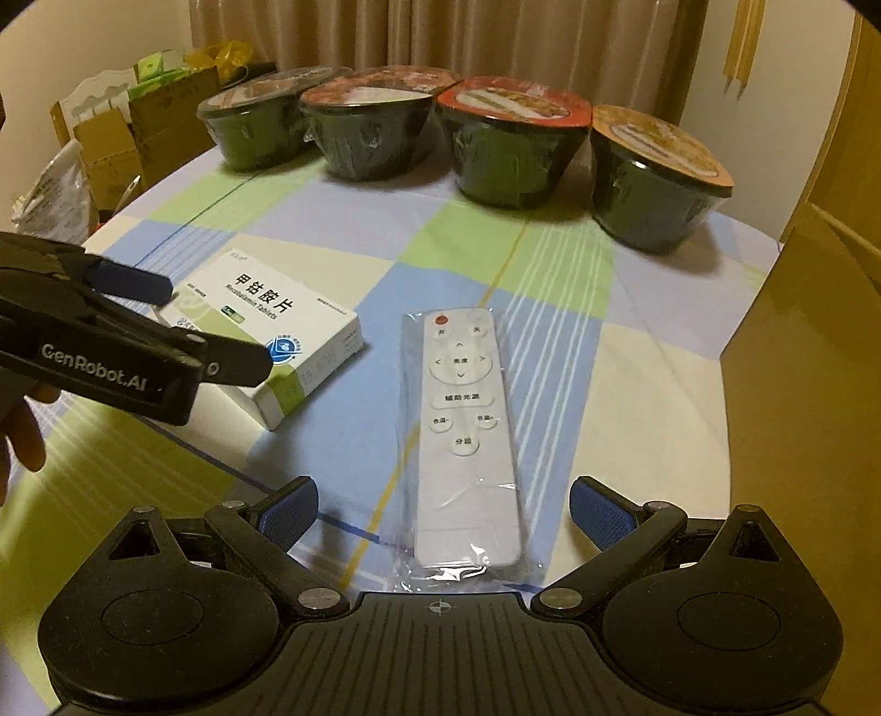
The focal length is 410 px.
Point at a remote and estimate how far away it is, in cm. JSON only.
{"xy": [466, 500], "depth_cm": 15.4}
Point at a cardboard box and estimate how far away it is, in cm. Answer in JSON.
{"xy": [166, 135], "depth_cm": 75.9}
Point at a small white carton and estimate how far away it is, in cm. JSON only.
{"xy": [234, 297], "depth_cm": 21.4}
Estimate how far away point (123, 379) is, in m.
0.088
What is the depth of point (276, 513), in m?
0.096
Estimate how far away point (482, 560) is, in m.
0.138
